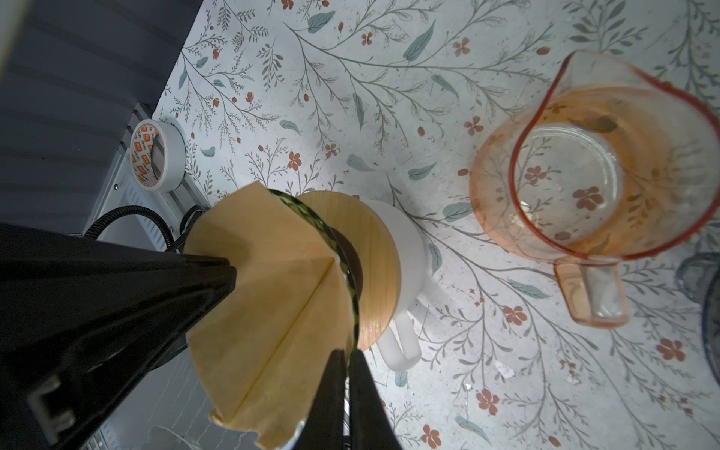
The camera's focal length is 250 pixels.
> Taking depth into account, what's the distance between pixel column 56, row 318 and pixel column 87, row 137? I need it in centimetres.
47.1 centimetres
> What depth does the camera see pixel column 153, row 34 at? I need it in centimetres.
35.4 centimetres
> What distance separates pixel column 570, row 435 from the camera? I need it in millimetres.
190 millimetres
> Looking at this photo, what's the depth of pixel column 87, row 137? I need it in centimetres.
38.5 centimetres
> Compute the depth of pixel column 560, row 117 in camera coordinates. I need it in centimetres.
18.6 centimetres
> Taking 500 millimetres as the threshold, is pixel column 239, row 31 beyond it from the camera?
no
